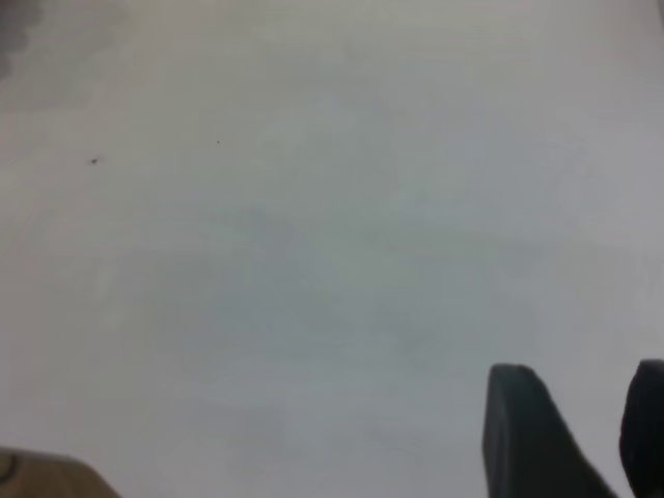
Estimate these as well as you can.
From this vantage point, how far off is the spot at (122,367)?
452 mm
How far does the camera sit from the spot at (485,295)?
482 mm
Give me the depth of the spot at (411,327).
468 mm
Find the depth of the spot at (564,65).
609 mm
